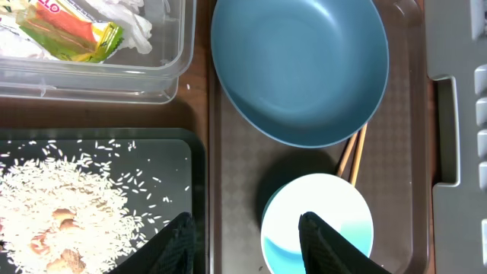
From the gripper's perspective, how far above or below its aim is the wrapper at 68,30 (m)?
up by 0.064 metres
From the gripper's perspective, how far above or below its aim is the tissue at 125,15 (m)?
up by 0.074 metres
is it lined up with the black tray at 196,164 within 0.04 metres or not
(Y/N)
N
distance from fingertips to the bowl at 319,195 (m)?
about 0.213 metres
fingertips to the tissue at 125,15, forward component along the gripper's axis only (m)?
about 0.151 metres
What's the range from the camera to the black tray at 196,164 (m)?
about 0.257 metres
By how much should the gripper move forward to bring its tips level with the wrapper at 68,30 (m)?
about 0.123 metres
